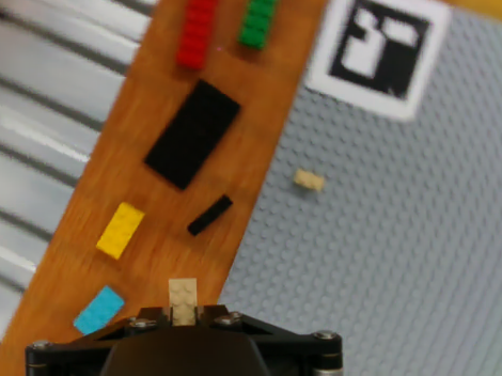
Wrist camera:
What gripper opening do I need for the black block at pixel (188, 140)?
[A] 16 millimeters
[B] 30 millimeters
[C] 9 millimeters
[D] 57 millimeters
B
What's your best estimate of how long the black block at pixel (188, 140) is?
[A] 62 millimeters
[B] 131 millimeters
A
